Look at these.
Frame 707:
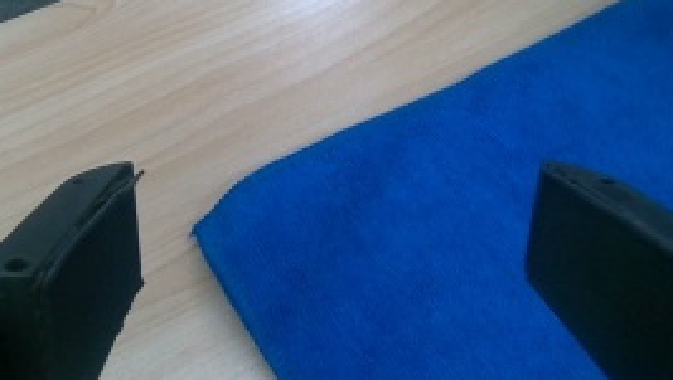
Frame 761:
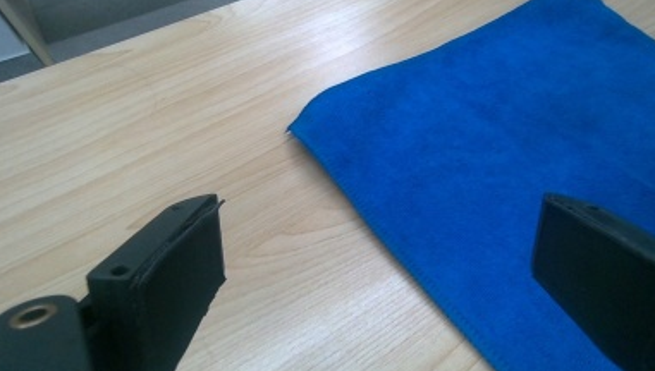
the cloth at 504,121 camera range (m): 0.26
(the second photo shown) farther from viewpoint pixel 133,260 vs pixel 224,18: pixel 224,18
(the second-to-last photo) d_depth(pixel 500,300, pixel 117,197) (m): 0.13
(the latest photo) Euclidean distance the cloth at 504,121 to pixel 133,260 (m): 0.26
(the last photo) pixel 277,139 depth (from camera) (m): 0.26
